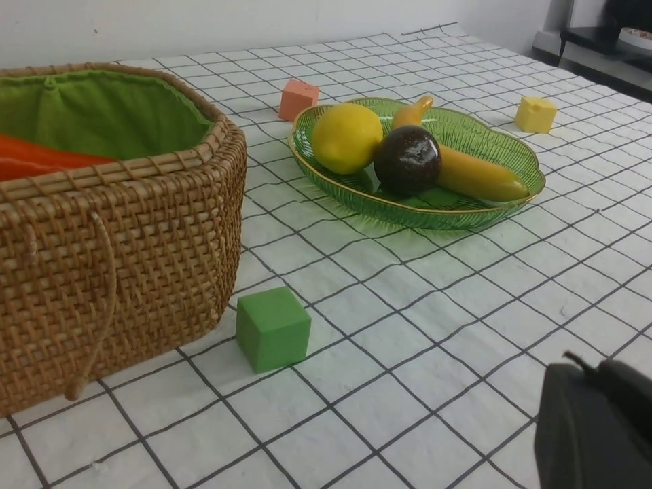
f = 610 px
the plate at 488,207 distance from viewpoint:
57.7 cm
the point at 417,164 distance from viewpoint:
55.2 cm
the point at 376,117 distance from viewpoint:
59.6 cm
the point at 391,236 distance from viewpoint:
55.2 cm
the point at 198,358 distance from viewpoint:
39.0 cm
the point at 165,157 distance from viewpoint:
32.3 cm
